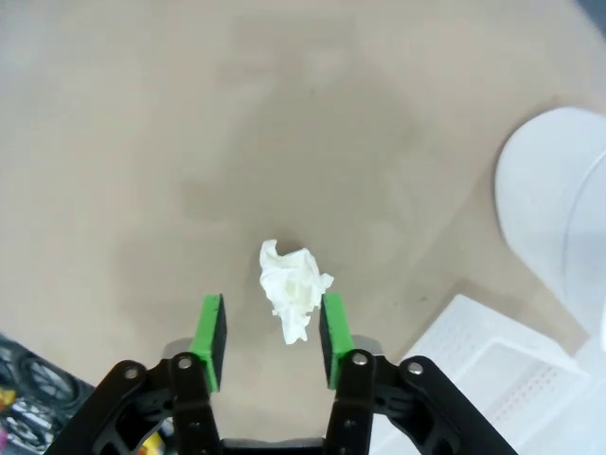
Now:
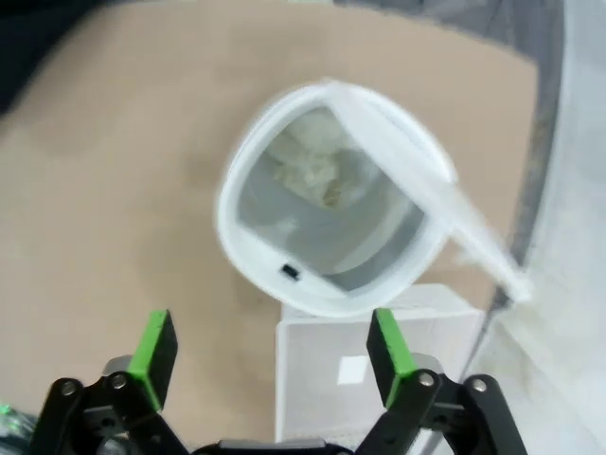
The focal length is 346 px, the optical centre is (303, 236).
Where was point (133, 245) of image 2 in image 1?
[331, 158]
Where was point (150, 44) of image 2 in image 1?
out of view
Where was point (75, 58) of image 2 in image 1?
out of view
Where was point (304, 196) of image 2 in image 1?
hidden
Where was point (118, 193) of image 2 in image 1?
[361, 81]
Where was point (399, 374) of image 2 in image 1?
on the gripper
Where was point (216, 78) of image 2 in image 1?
[535, 44]
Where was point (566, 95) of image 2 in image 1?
out of view
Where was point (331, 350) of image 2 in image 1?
hidden
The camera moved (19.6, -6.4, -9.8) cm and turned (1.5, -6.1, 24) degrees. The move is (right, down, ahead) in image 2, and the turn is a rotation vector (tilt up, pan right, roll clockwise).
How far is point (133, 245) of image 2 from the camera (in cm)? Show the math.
Same point in image 1: (331, 158)
Lens distortion: too large to triangulate
Estimated depth: about 32.6 cm
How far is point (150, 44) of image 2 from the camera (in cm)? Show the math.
Same point in image 1: out of view, so can't triangulate
Estimated depth: about 25.2 cm
